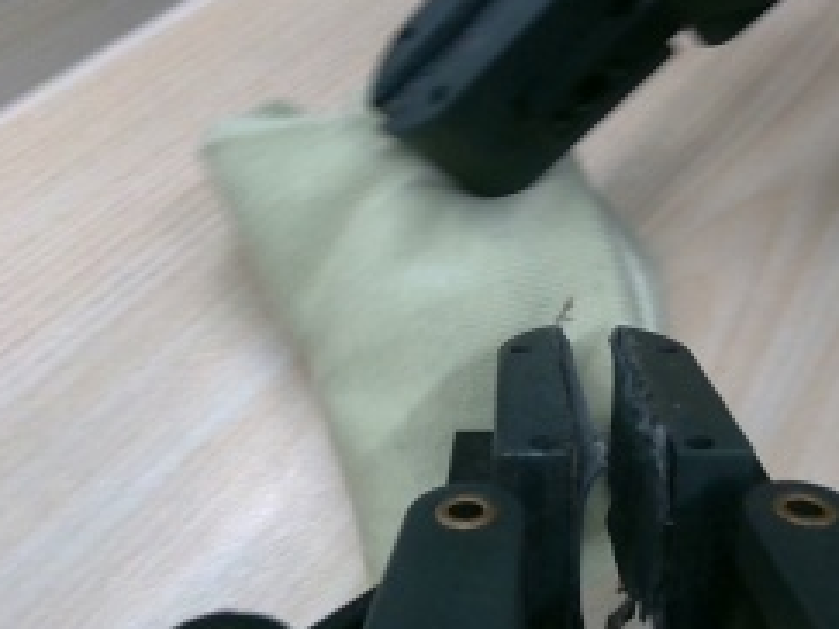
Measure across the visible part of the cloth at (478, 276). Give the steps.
Actual span ≈ 5.4 cm
Endpoints: (302, 348), (616, 221)
Apparent span = √((616 − 302)² + (348 − 221)²) = 339 px
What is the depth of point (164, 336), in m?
0.132
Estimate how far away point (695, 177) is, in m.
0.163
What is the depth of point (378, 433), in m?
0.100
